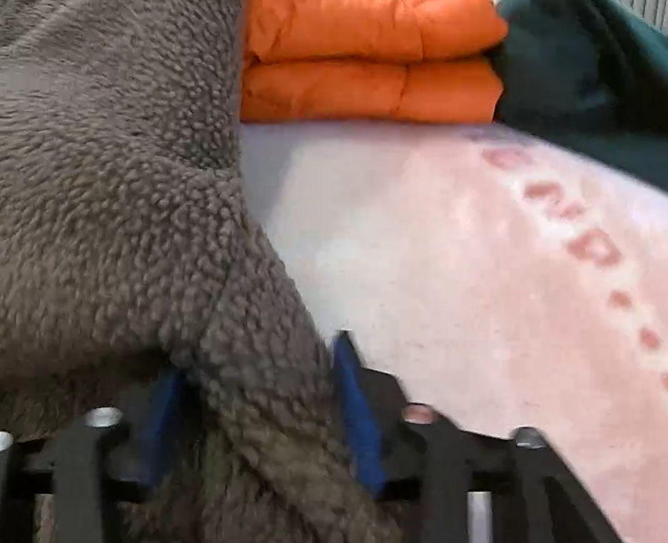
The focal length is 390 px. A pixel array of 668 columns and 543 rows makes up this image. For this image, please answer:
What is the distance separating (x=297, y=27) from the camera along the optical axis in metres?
0.183

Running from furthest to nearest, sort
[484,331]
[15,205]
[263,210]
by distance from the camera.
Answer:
[263,210] > [484,331] > [15,205]

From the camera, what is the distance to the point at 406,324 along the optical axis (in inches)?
5.57

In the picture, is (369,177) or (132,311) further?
(369,177)

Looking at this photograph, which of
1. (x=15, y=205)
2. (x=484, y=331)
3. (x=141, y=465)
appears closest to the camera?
(x=141, y=465)

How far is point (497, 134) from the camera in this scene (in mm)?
224

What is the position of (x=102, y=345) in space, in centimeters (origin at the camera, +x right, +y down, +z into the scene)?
(-5.8, 2.0, 8.5)

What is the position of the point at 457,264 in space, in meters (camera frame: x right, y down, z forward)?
(0.053, -0.003, 0.159)

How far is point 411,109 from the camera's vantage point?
0.722ft

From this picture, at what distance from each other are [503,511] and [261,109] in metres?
0.222

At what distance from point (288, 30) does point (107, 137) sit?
5.26 inches

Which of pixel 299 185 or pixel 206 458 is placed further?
pixel 299 185

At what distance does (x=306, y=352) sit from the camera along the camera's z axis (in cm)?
10.4

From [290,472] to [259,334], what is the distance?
3.7 centimetres

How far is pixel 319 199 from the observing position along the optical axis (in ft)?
0.600

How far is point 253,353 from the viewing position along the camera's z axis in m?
0.095

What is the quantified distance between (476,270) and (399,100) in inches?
4.74

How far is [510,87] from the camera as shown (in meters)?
0.233

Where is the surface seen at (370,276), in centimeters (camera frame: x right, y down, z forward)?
(1.5, 0.2, 15.5)

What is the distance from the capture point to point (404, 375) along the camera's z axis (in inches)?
5.08

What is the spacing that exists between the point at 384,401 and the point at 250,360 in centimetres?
3.5

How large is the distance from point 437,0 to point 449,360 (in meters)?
0.211
